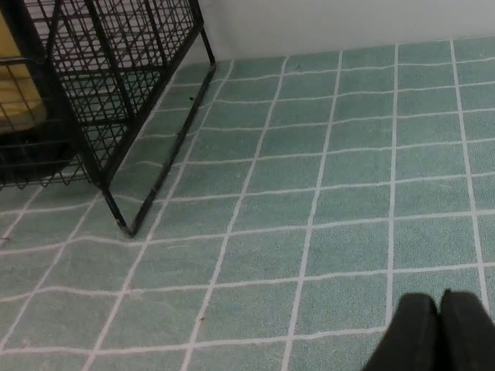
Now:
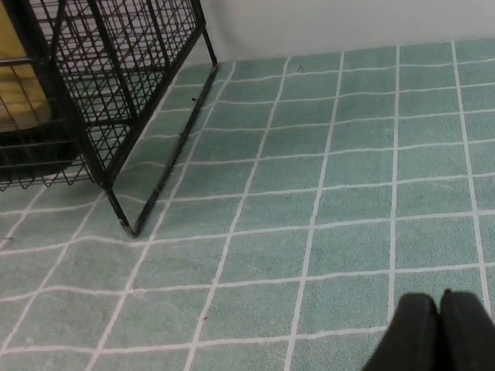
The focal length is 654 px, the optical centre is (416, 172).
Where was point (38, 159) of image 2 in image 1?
[35, 159]
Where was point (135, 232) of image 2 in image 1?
[132, 232]
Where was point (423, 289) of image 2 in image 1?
[422, 289]
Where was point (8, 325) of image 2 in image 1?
[4, 325]
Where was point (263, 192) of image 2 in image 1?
[261, 192]
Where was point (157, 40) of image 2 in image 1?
[155, 39]
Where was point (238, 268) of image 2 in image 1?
[236, 268]
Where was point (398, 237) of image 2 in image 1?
[396, 236]
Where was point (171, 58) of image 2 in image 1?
[169, 57]
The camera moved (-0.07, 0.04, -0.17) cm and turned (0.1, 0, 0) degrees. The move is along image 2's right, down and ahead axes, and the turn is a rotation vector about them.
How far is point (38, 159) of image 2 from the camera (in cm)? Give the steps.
Match in image 1: (35, 159)
Lens distortion: small
Without the rotation = (35, 159) rotated by (-0.1, 0, 0) degrees = (35, 160)
Parallax in x = 35 - 38 = -3 px, too small to triangulate
Depth ≈ 40.0 cm
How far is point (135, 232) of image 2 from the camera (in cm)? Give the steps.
Match in image 1: (132, 232)
Lens distortion: small
Without the rotation = (132, 232) rotated by (-0.1, 0, 0) degrees = (132, 233)
Parallax in x = 132 - 135 = -3 px, too small to triangulate
Depth ≈ 39.8 cm
